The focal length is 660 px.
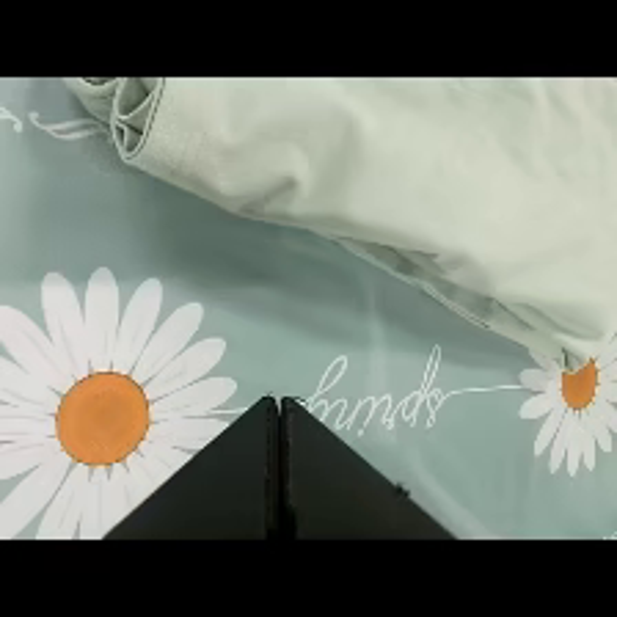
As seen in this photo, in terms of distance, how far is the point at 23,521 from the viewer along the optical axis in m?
0.251

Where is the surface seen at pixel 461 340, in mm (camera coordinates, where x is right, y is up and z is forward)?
(98, -12, 374)

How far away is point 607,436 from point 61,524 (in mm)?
363

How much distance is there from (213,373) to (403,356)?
0.366 feet

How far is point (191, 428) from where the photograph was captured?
287 mm

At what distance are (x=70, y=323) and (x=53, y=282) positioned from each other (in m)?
0.017

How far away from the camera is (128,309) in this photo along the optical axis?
27.1cm

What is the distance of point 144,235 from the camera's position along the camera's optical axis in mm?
274

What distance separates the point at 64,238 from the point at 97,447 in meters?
0.084

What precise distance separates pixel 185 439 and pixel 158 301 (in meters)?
0.061

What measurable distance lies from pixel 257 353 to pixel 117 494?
86 mm

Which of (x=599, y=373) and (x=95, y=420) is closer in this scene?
(x=95, y=420)

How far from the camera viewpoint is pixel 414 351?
0.356m

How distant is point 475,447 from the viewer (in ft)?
1.257

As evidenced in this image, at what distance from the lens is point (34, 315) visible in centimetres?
25.1

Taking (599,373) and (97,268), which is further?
(599,373)

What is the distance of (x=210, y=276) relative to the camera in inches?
11.44

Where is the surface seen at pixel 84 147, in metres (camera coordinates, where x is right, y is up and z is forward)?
(-0.080, 0.068, 0.260)

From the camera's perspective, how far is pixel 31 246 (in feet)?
0.823

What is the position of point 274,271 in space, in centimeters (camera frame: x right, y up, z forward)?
(-0.6, 2.2, 30.8)

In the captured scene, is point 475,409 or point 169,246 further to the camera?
point 475,409
